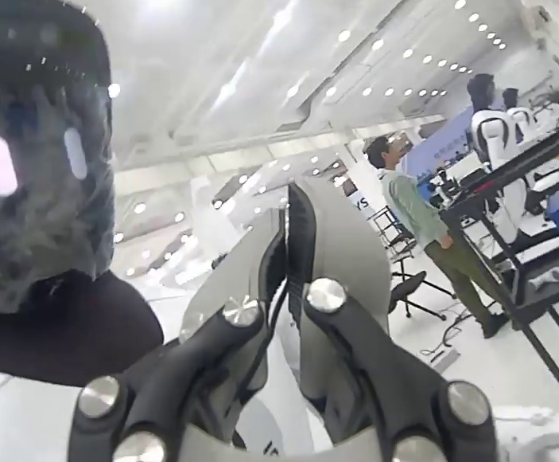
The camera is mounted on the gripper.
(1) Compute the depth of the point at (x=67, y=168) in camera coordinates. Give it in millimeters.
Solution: 248 mm
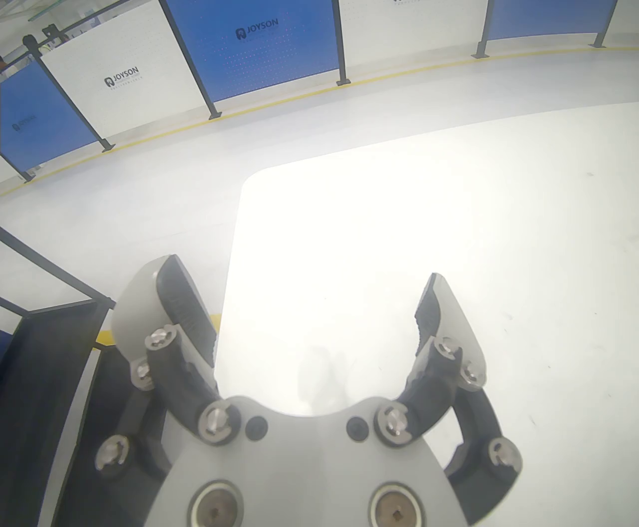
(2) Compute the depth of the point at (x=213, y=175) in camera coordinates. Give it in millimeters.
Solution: 1989 mm
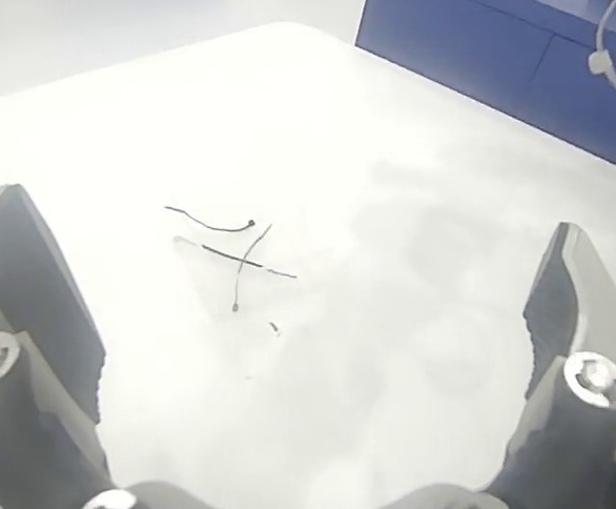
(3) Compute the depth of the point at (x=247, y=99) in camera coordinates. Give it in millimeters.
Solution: 587 mm
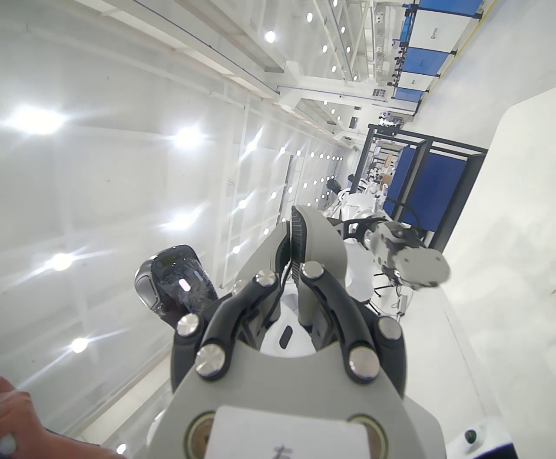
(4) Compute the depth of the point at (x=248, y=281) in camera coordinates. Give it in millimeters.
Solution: 89 mm
